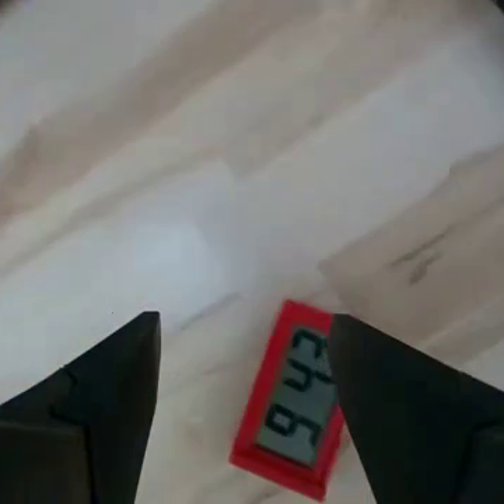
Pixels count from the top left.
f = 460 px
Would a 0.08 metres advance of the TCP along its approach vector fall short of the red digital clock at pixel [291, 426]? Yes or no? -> No.
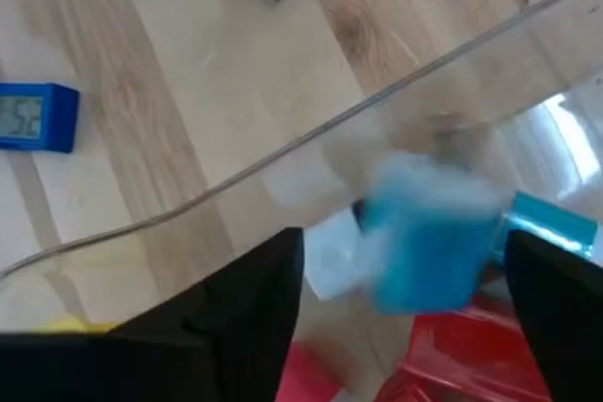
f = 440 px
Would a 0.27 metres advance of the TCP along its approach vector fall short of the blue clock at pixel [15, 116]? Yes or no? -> No.
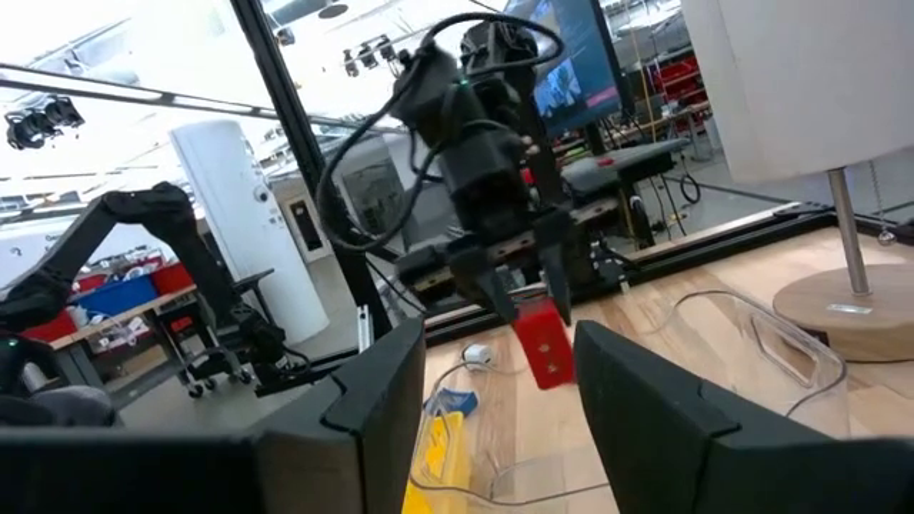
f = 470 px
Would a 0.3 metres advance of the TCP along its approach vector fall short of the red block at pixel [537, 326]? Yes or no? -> No.
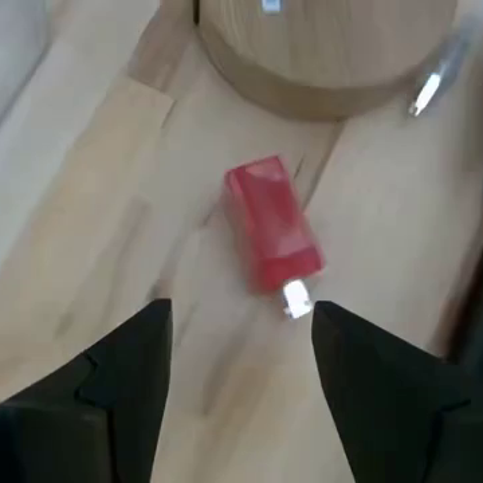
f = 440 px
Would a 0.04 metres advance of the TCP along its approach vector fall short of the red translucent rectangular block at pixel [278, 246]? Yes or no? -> Yes.
